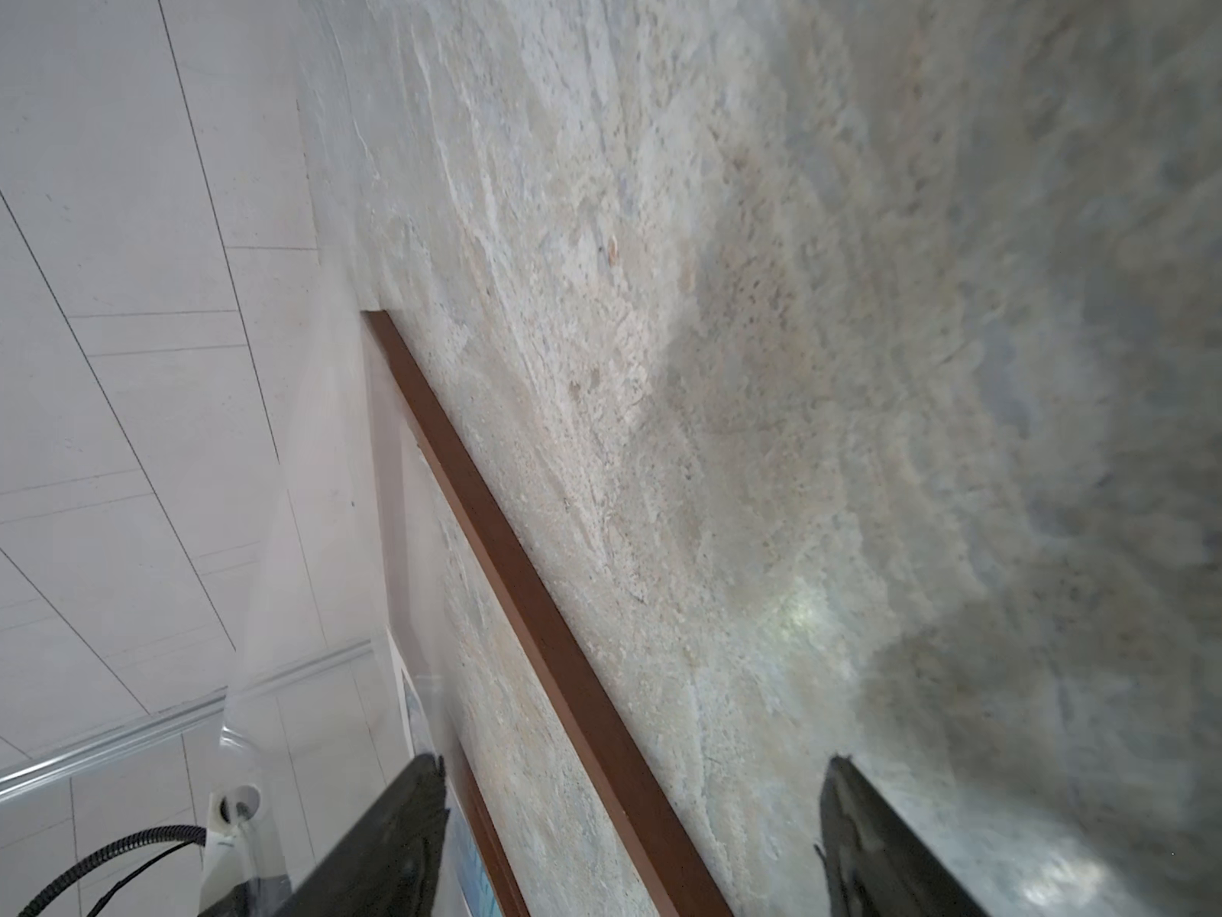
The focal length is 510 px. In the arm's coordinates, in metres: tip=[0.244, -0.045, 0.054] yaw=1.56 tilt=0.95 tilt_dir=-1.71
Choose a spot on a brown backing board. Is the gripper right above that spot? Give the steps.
Brown backing board: pixel (681, 886)
Going straight down, the gripper lands at: (787, 684)
Offset right in the picture ≈ -0.025 m
Offset up in the picture ≈ -0.088 m
Picture right, in the arm's axes = (cos(yaw), sin(yaw)) = (cos(1.56), sin(1.56)) = (0.011, 1.000)
Picture up, in the arm's axes = (-sin(yaw), cos(yaw)) = (-1.000, 0.011)
Move = offset right × picture right + offset up × picture up = -0.025 × (0.011, 1.000) + (-0.088) × (-1.000, 0.011) = (0.088, -0.026) m
Target = tip + move = (0.244, -0.045) + (0.088, -0.026) = (0.332, -0.071) m
Length of the move = √(0.088² + (-0.026)²) = 0.092 m
Lined up (within 0.02 m)? 0.092 ≥ 0.02, so no
